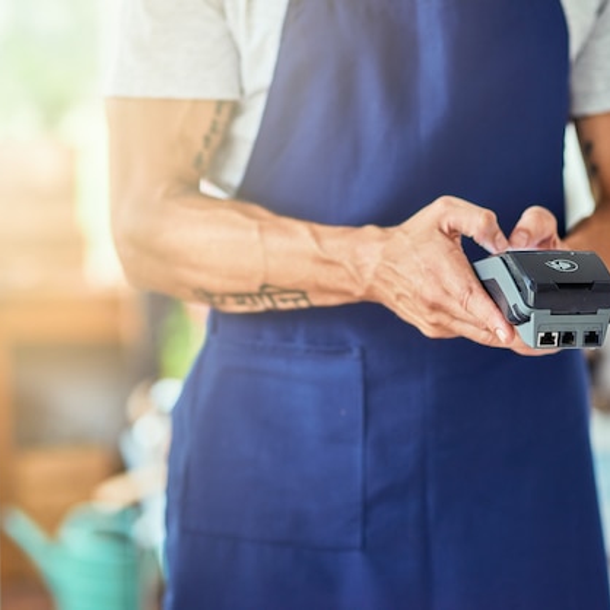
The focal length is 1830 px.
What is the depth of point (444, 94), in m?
1.50
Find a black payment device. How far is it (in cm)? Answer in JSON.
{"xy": [552, 295], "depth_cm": 131.1}
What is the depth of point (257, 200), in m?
1.52
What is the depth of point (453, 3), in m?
1.50
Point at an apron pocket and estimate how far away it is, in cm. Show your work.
Pixel: (278, 445)
Edges: (276, 542), (280, 345)
Size in pixels = sqrt((280 - 276)^2 + (542 - 345)^2) = 197 px
Real size ≈ 16.6 cm
Depth = focal length * real size / size in pixels = 1830 * 16.6 / 197 = 154.2 cm
